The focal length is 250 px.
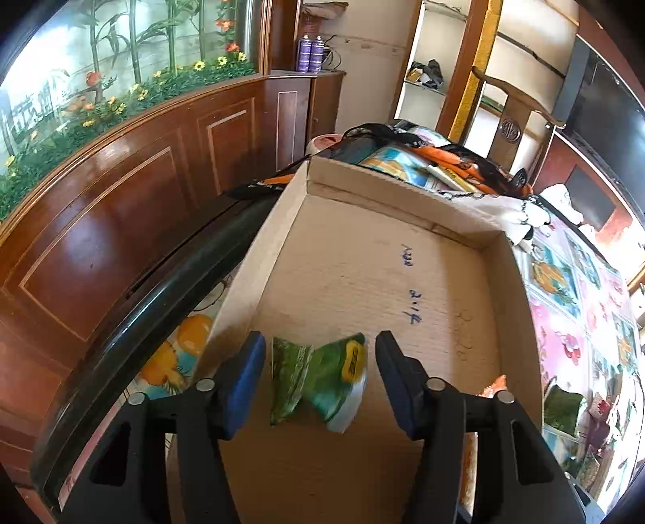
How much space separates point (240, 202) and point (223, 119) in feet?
2.80

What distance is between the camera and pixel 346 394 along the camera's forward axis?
98mm

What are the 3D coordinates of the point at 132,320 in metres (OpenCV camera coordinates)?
(-0.135, 0.035, 0.137)

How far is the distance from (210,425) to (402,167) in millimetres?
346

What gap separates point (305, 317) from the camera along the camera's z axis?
155mm

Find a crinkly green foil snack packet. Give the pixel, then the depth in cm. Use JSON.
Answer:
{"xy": [319, 381], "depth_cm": 10.4}

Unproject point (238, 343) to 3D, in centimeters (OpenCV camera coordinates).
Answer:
(-4.6, 4.0, 13.0)

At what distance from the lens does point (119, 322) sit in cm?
13.4

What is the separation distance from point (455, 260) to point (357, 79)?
150.5 cm

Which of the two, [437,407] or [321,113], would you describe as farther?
[321,113]

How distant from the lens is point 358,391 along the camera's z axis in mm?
99

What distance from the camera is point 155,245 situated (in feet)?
2.59

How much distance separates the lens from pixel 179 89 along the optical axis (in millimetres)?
584

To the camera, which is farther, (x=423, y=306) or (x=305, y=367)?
(x=423, y=306)

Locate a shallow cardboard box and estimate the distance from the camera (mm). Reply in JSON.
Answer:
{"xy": [403, 278], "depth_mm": 182}

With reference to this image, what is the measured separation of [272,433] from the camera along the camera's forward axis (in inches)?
4.29

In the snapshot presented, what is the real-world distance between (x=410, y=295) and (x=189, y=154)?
3.013 ft

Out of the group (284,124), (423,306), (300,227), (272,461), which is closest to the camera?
(272,461)

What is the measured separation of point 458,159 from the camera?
315 mm
